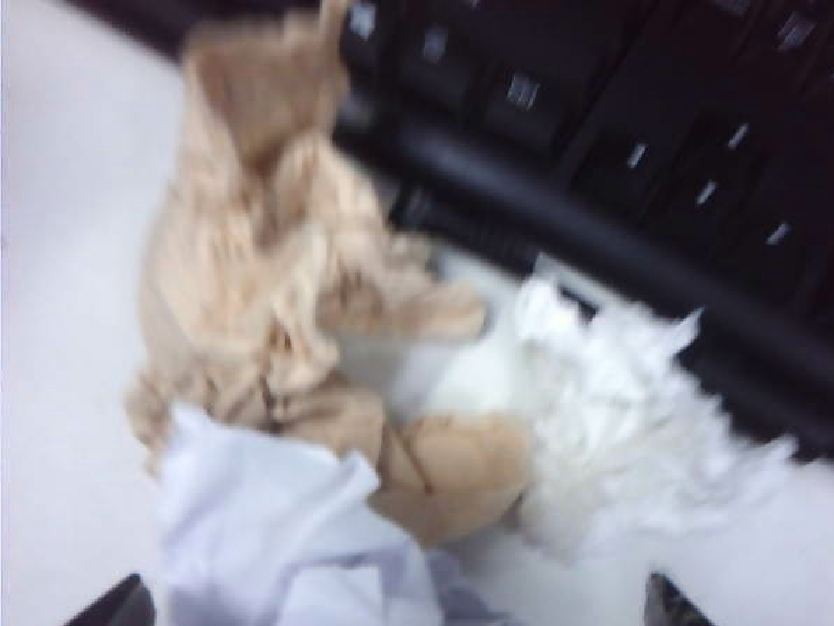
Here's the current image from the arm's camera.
For a straight-on approach to the keyboard at (672,156), what lateral and vertical repositioning does the gripper need first?
a: left: 0.060 m; down: 0.037 m
b: right: 0.060 m; up: 0.037 m
c: right: 0.060 m; down: 0.037 m
d: left: 0.060 m; up: 0.037 m
Answer: b
depth of the keyboard at (672,156)
a: 0.321 m
b: 0.157 m
Answer: b
